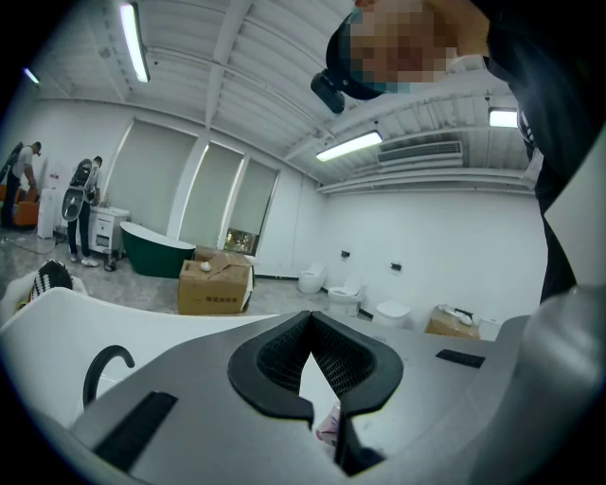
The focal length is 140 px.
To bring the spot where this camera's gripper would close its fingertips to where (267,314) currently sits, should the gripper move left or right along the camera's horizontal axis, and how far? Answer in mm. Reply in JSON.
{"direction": "left", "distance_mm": 513}

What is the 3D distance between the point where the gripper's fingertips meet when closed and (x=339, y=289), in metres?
2.485

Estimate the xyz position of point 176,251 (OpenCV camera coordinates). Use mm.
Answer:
(-1868, 140, 1657)

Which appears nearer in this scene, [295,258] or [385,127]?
[385,127]

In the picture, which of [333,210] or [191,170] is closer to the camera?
[191,170]

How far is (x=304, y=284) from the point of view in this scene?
9.474ft

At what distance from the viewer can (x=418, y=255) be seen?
75.62 inches

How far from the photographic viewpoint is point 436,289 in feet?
5.246

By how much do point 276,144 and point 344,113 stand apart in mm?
1584

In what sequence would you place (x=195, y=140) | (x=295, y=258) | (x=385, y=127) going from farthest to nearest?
(x=295, y=258), (x=195, y=140), (x=385, y=127)

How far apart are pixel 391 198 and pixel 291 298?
2656mm

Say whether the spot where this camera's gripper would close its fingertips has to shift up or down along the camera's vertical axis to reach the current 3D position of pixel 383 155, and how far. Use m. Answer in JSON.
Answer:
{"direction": "up", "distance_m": 1.365}

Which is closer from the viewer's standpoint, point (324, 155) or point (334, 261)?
point (324, 155)

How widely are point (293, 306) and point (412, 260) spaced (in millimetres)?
2054

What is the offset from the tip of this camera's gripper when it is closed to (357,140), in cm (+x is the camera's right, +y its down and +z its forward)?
(67.2, -138.3, 147.5)

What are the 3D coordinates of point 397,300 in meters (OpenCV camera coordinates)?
(1.501, 0.967, 2.014)

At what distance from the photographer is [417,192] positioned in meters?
2.072

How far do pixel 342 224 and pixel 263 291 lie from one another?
2230 mm

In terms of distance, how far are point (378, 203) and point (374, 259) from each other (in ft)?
3.712

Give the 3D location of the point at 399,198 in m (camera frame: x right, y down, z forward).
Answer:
(1.741, -0.810, 2.327)

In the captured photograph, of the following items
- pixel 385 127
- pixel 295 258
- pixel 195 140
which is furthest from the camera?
pixel 295 258

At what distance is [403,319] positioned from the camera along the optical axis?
1594 millimetres

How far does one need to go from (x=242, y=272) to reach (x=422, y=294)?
2.533 metres

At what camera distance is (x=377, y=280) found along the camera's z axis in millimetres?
2369

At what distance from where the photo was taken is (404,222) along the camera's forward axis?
2.182 meters

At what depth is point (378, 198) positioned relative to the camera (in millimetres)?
2673

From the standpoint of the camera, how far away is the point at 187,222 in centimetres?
220.3
